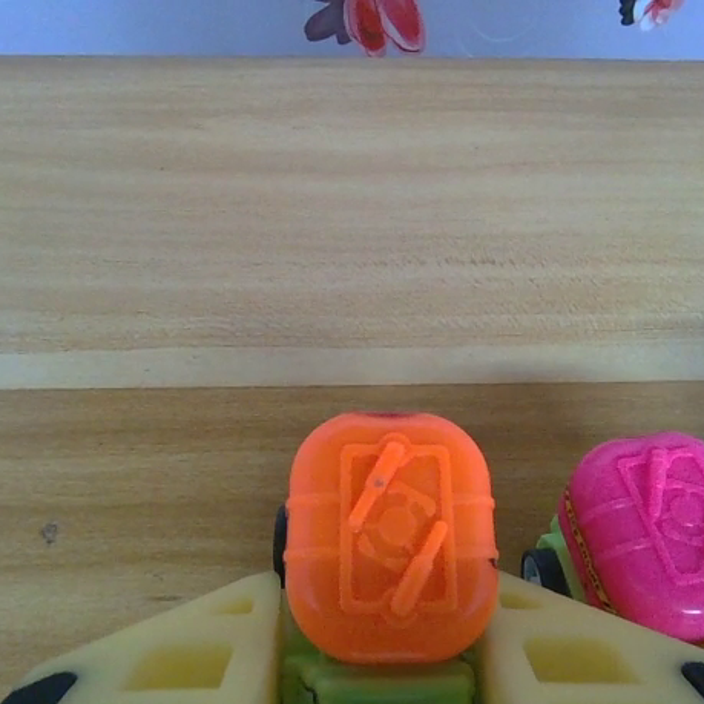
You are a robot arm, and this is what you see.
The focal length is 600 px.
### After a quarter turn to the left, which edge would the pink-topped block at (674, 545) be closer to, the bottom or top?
top

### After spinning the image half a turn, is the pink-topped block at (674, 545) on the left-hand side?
yes

